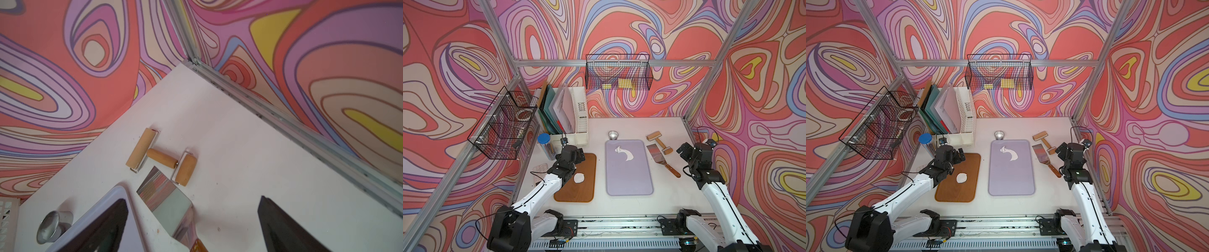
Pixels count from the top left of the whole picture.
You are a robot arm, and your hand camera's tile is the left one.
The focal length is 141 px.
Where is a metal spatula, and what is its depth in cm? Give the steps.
Position in the image: (168, 196)
Edge pixels: (160, 223), (190, 201)
Apparent span = √((190 - 160)² + (223 - 201)²) = 37 px
Real span ≈ 7.7 cm
Depth = focal length × real span / apparent span = 141 × 7.7 / 37 = 29.3 cm
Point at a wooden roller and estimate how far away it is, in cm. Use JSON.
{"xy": [161, 160], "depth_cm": 34.5}
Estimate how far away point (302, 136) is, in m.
0.285
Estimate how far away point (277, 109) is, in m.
0.333
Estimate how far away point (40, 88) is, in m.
0.387
